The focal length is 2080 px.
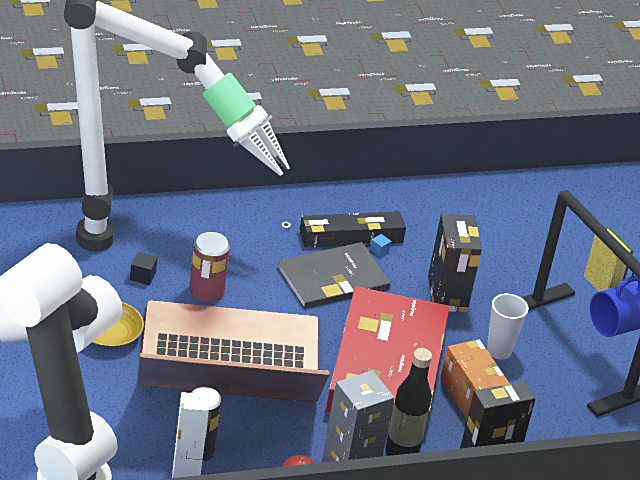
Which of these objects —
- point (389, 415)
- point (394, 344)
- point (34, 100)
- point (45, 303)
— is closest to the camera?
point (45, 303)

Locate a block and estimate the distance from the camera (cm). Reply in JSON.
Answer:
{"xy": [143, 268], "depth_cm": 382.0}

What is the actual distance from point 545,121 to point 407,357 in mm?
723

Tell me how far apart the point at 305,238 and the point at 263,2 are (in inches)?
80.28

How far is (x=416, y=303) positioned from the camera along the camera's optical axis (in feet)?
12.50

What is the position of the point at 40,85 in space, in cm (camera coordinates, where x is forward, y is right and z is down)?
(546.4, -73.5, -40.6)

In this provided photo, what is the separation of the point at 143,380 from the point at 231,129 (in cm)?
49.8

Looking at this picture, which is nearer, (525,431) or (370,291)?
(525,431)

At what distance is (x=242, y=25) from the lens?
5788mm

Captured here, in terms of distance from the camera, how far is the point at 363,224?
13.088 ft

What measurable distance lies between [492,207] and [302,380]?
78.8 centimetres

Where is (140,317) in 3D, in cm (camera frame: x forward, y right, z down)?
(373.5, -32.3, 13.9)

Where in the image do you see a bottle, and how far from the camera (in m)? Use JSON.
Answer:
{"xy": [411, 408], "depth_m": 3.492}

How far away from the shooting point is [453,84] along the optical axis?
5697 millimetres

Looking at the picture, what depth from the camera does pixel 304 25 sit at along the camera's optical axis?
229.32 inches

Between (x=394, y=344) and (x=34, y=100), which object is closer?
(x=394, y=344)

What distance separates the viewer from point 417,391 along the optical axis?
3478 mm

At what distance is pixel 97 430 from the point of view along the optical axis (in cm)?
336.6

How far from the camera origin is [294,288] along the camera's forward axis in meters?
3.87
